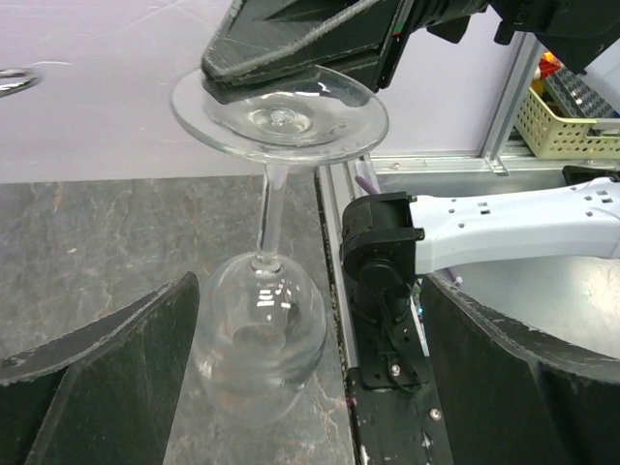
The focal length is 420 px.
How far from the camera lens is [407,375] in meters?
0.419

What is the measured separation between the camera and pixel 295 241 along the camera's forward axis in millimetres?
561

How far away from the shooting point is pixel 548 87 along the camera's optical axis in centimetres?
69.5

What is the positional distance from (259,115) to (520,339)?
0.311 feet

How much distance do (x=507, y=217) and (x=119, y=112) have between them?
21.38 inches

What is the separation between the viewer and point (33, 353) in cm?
8.4

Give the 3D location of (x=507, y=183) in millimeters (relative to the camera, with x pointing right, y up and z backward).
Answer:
(317, 79, -668)

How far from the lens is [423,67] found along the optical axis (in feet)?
1.999

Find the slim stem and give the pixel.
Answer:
(269,218)

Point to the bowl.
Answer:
(260,339)

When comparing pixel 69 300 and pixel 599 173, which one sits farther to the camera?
pixel 599 173

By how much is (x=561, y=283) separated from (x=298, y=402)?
36.2cm

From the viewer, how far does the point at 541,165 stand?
698 millimetres

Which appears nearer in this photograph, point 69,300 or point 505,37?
point 505,37

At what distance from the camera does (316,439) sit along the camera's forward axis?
38.2cm

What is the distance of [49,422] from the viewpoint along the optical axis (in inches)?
2.61

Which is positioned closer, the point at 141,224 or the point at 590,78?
the point at 590,78

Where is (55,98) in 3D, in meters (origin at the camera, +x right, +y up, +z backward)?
(-0.361, 0.190, -0.594)

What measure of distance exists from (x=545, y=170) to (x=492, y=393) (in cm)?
71.0
